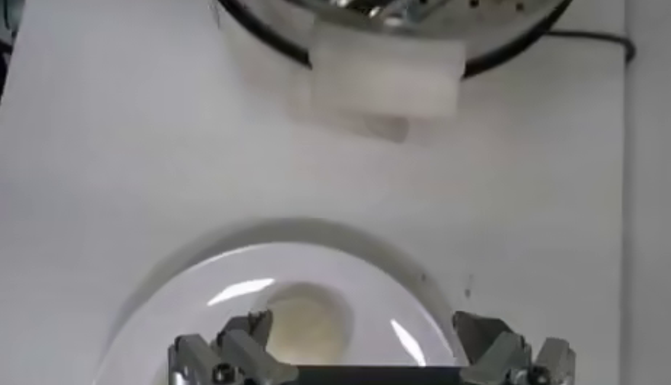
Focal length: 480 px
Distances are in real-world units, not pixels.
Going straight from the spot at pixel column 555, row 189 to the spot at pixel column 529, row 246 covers 6.1 centimeters.
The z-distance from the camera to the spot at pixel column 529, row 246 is 44.0 centimeters.
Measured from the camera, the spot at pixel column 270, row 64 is 46.3 centimeters away.
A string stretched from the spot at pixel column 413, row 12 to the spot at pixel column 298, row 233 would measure 20.7 centimeters.
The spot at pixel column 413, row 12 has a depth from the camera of 32.7 centimeters.
